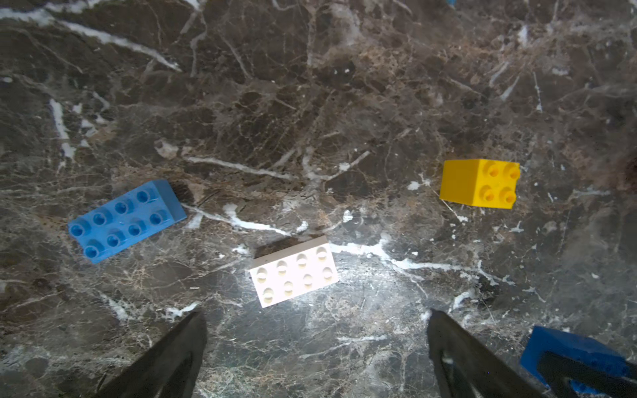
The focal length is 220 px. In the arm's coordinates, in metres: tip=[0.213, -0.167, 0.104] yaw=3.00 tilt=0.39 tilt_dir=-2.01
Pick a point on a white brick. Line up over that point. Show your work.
White brick: pixel (294, 270)
Where the gripper would land: (304, 258)
Error right in the image ≈ -0.008 m
Error up in the image ≈ -0.009 m
Image right, in the arm's axes = (cos(yaw), sin(yaw)) = (cos(3.00), sin(3.00)) = (-0.990, 0.141)
Image up, in the arm's axes = (-sin(yaw), cos(yaw)) = (-0.141, -0.990)
Move = error right * image right + error up * image up = -0.008 * (-0.990, 0.141) + (-0.009) * (-0.141, -0.990) = (0.009, 0.008) m
Goal = tip + move = (0.213, -0.167) + (0.009, 0.008) = (0.222, -0.159) m
Length of the move = sqrt(0.009^2 + 0.008^2) = 0.012 m
Lined up to begin with (within 0.02 m)? 0.012 < 0.02, so yes
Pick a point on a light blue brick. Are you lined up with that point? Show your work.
Light blue brick: pixel (125, 220)
Where the gripper would land: (304, 258)
Error right in the image ≈ -0.125 m
Error up in the image ≈ 0.031 m
Image right, in the arm's axes = (cos(yaw), sin(yaw)) = (cos(3.00), sin(3.00)) = (-0.990, 0.141)
Image up, in the arm's axes = (-sin(yaw), cos(yaw)) = (-0.141, -0.990)
Move = error right * image right + error up * image up = -0.125 * (-0.990, 0.141) + 0.031 * (-0.141, -0.990) = (0.119, -0.048) m
Goal = tip + move = (0.213, -0.167) + (0.119, -0.048) = (0.332, -0.215) m
Length of the move = sqrt(0.119^2 + (-0.048)^2) = 0.128 m
Lined up (within 0.02 m)? 0.128 >= 0.02, so no
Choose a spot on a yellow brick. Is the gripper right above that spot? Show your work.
Yellow brick: pixel (480, 182)
Where the gripper would land: (304, 258)
Error right in the image ≈ 0.124 m
Error up in the image ≈ 0.054 m
Image right, in the arm's axes = (cos(yaw), sin(yaw)) = (cos(3.00), sin(3.00)) = (-0.990, 0.141)
Image up, in the arm's axes = (-sin(yaw), cos(yaw)) = (-0.141, -0.990)
Move = error right * image right + error up * image up = 0.124 * (-0.990, 0.141) + 0.054 * (-0.141, -0.990) = (-0.130, -0.036) m
Goal = tip + move = (0.213, -0.167) + (-0.130, -0.036) = (0.083, -0.203) m
Length of the move = sqrt((-0.130)^2 + (-0.036)^2) = 0.135 m
Lined up (within 0.02 m)? 0.135 >= 0.02, so no
